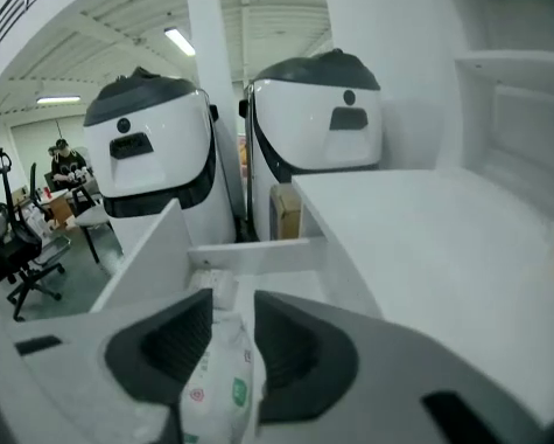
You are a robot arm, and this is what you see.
Prompt: Now determine: pixel <202, 165> or pixel <208, 92>, which is farther from the camera?
Response: pixel <208, 92>

Prompt: please estimate depth for pixel <395, 212>
In cm, please. A rough figure will do. Leave out the unit.
Response: 20

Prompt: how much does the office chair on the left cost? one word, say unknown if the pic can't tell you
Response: Unknown

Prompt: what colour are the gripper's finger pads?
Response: Black or very dark grey

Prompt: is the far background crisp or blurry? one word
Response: Blurry

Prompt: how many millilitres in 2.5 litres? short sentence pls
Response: 2.5 litres is 2500 millilitres.

Prompt: How far away does the drawer located at <146, 252> sit from the point where this was shot in cm? A rough figure will do. Leave out the unit.
Response: 19

